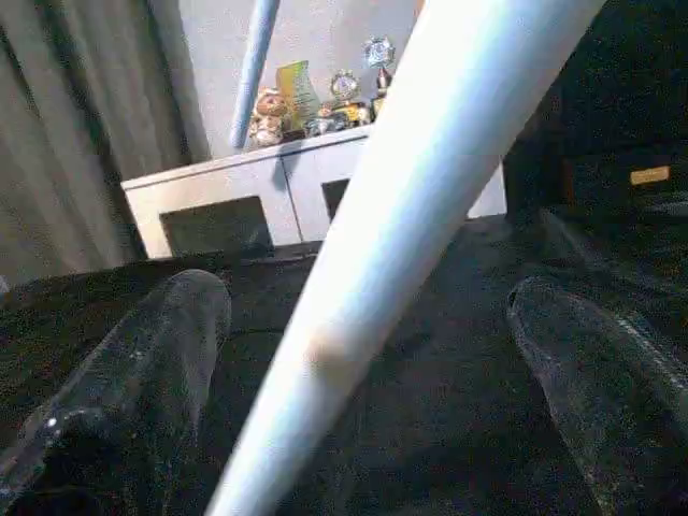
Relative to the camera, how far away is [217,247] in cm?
82.3

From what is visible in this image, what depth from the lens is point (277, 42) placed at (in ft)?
3.048

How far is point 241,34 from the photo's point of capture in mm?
998

